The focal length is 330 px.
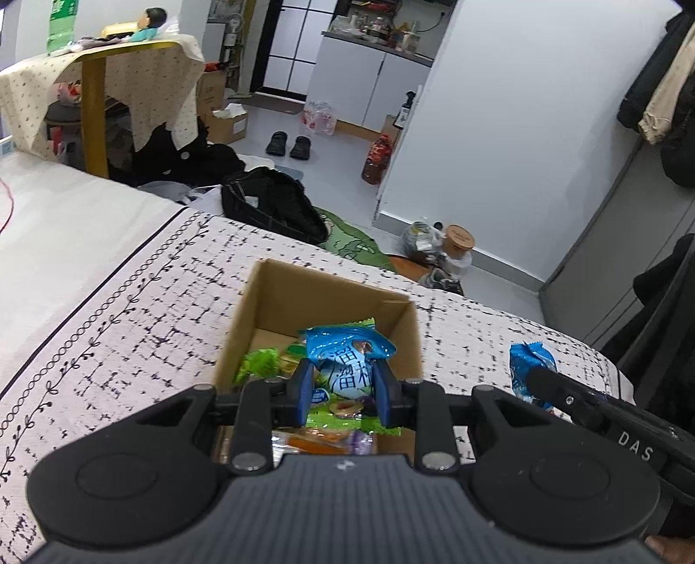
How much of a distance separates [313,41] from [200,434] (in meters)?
3.166

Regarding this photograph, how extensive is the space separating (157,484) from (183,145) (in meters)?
1.086

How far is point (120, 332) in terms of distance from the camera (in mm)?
296

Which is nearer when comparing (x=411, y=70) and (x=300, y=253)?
(x=300, y=253)

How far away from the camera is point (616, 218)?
3.233 ft

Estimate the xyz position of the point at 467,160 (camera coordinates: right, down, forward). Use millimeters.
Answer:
(510, -532, 1191)

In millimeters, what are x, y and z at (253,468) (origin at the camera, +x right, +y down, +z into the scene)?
(-19, 37, 57)

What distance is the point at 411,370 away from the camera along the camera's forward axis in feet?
0.876

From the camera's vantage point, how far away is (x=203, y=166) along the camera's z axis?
1.247m

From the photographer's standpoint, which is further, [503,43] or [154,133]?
[154,133]

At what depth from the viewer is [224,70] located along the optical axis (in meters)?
1.479

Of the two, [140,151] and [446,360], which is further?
[140,151]

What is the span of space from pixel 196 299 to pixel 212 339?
0.064 meters

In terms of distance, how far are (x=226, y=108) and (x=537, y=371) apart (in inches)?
80.31

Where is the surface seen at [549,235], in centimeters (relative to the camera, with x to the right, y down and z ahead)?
(96.5, -25.2, 128.0)

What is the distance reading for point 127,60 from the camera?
0.704 metres

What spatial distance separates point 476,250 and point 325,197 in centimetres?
77.0

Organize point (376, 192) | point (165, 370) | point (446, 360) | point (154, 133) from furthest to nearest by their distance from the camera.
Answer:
1. point (376, 192)
2. point (154, 133)
3. point (446, 360)
4. point (165, 370)

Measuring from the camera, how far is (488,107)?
101.7 centimetres

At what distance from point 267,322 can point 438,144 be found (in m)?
1.144

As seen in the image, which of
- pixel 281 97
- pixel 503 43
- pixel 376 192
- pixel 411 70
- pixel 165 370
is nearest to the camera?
pixel 165 370

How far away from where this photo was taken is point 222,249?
43.0 centimetres

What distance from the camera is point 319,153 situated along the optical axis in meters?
1.901
